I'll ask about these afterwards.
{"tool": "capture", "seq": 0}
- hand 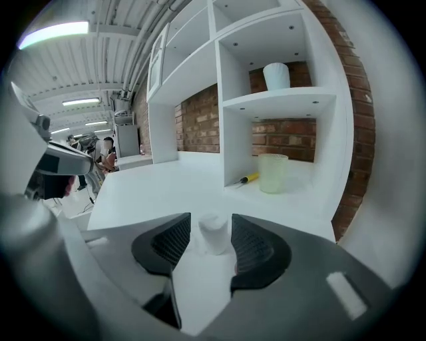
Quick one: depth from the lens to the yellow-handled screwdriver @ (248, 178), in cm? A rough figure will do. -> 32 centimeters
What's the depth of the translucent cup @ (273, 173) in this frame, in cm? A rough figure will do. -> 22 centimeters
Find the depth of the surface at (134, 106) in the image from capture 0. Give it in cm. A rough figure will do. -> 242 centimeters
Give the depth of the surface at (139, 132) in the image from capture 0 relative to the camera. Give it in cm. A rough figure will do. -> 227 centimeters
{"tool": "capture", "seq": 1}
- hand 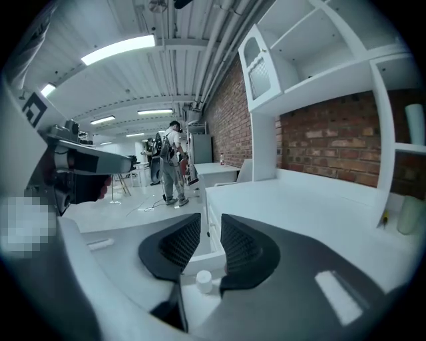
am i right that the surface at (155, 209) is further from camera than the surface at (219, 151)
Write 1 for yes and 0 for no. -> 0
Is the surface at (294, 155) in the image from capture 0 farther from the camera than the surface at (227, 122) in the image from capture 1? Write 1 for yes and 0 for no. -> 0
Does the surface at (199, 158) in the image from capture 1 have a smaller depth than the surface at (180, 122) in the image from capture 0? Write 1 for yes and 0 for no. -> 0
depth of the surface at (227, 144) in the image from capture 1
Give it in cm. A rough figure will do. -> 187 centimeters
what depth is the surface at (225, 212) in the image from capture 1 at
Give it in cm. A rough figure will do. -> 36 centimeters
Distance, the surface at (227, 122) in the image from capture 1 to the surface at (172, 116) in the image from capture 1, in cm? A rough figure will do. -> 367 centimeters
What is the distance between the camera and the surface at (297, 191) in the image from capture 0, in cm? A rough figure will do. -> 22 centimeters
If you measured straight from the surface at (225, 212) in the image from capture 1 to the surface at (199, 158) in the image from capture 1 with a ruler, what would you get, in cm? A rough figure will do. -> 237 centimeters
